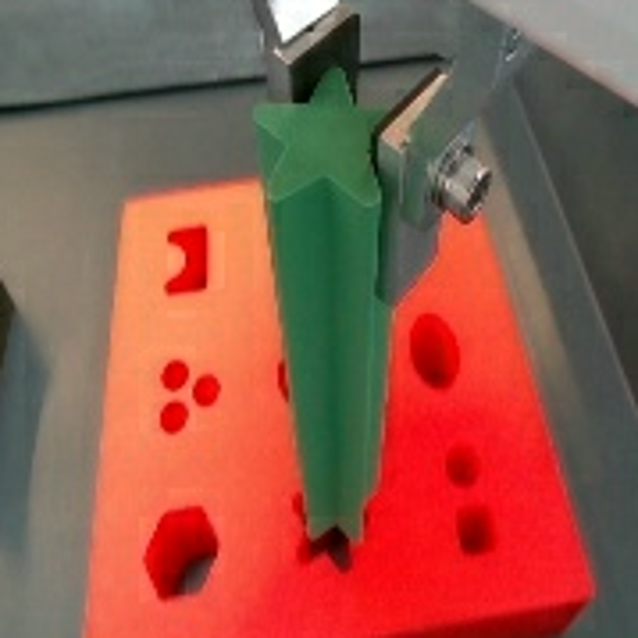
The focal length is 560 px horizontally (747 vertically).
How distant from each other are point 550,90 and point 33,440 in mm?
423

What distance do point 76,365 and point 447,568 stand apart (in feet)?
0.855

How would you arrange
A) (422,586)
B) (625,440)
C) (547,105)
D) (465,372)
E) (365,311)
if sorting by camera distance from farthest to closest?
(547,105) > (625,440) > (465,372) > (422,586) > (365,311)

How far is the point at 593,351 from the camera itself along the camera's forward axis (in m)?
0.362

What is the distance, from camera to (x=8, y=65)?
50.2cm

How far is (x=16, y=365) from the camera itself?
376mm

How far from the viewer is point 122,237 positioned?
1.178 feet

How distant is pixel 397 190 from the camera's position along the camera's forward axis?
12.1 centimetres

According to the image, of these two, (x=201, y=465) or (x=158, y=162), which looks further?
(x=158, y=162)

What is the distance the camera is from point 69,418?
35.4 cm

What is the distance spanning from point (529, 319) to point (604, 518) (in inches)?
4.31

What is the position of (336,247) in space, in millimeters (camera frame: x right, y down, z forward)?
(4, -13, 133)

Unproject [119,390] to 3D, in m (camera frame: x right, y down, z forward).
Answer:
(-0.109, 0.029, 0.305)

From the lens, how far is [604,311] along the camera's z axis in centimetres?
37.4

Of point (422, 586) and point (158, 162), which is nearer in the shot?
point (422, 586)

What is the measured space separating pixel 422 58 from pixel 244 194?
232 millimetres

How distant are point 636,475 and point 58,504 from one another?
342 mm

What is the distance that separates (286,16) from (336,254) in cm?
4.3

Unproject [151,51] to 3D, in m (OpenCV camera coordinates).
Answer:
(-0.149, -0.178, 0.501)

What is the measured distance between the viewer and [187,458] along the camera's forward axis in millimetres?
284

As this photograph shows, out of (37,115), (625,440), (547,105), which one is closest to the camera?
(625,440)

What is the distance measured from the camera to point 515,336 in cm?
31.0

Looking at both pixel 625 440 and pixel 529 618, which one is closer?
pixel 529 618
